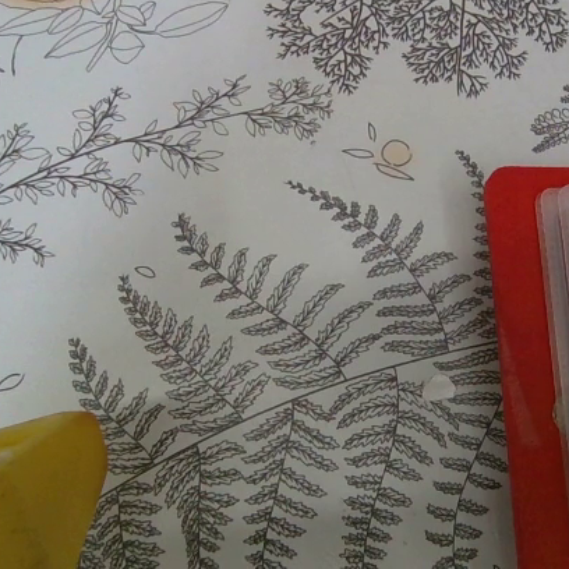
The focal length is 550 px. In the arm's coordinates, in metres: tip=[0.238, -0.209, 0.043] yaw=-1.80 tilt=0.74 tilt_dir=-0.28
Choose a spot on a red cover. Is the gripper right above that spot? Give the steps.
Red cover: at (515, 188)
Where the gripper would land: (368, 424)
Error right in the image ≈ 0.033 m
Error up in the image ≈ 0.051 m
Image right, in the arm's axes = (cos(yaw), sin(yaw)) = (cos(-1.80), sin(-1.80)) = (-0.227, -0.974)
Image up, in the arm's axes = (-sin(yaw), cos(yaw)) = (0.974, -0.227)
Move = error right · image right + error up · image up = 0.033 · (-0.227, -0.974) + 0.051 · (0.974, -0.227) = (0.042, -0.044) m
New position = tip + move = (0.238, -0.209) + (0.042, -0.044) = (0.280, -0.253) m
Length of the move = √(0.042² + (-0.044)²) = 0.061 m
Lined up (within 0.02 m)? 0.061 ≥ 0.02, so no
